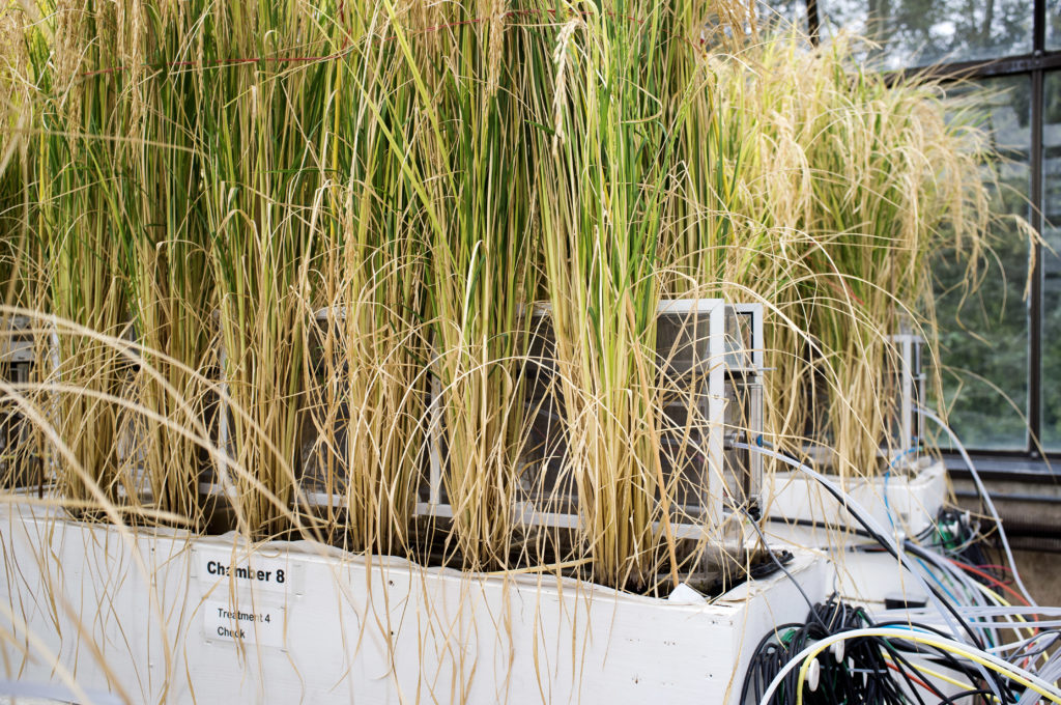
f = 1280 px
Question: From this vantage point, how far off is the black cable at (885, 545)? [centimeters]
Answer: 187.2

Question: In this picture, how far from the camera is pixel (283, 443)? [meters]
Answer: 1.938

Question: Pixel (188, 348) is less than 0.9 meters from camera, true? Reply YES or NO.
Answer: NO.

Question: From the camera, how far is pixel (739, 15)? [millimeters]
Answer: 1944

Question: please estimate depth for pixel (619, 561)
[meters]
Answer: 1.771

